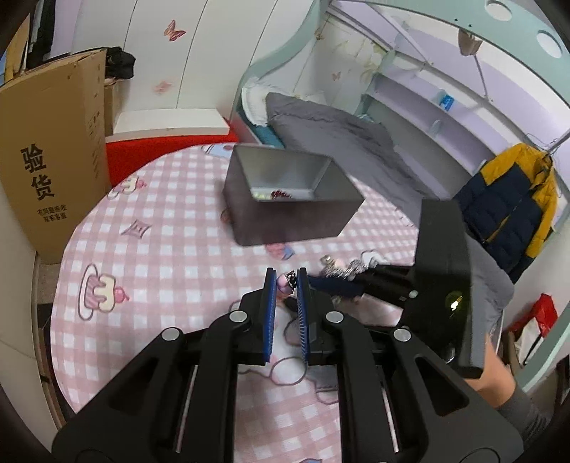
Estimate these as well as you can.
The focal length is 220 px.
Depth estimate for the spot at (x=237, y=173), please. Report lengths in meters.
~0.213m
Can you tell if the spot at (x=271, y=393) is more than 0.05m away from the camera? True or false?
True
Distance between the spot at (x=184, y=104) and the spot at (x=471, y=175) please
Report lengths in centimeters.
~189.5cm
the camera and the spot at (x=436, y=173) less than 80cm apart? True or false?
False
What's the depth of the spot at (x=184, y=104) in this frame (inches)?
~43.8in
